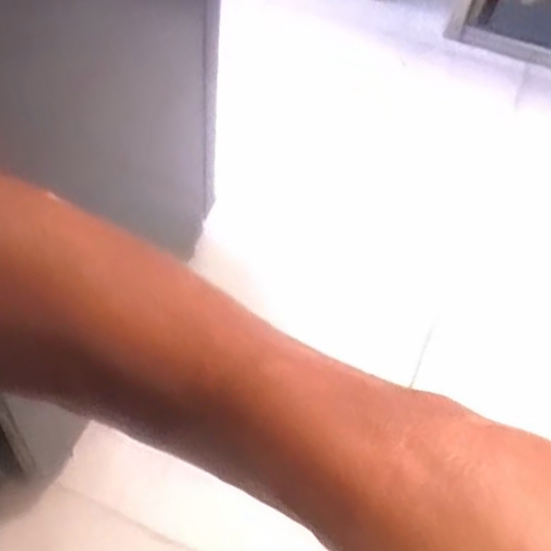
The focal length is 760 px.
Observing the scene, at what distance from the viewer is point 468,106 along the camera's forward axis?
4.920ft

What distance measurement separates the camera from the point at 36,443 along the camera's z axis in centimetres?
104.9

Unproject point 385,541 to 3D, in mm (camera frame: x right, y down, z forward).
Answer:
(23, 57, 164)

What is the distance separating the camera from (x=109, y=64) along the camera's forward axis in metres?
0.969

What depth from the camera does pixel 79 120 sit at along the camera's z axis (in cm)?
103.1

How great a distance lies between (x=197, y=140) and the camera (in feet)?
3.587

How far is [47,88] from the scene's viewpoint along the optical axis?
982 millimetres

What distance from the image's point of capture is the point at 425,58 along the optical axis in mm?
1540

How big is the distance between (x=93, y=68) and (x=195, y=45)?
133 millimetres

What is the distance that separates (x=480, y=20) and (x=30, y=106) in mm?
907

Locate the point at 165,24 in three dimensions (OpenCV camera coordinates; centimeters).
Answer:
(-13.6, -30.4, 93.3)

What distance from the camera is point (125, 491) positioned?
1.078 meters

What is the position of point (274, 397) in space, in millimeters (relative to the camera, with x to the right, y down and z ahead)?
(-1, 30, 186)

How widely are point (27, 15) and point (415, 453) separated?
84.5 cm

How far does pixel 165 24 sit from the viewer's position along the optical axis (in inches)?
36.73

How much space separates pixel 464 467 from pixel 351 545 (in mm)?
30

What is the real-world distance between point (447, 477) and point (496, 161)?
142.0 cm

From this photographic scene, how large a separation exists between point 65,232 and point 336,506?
0.126m
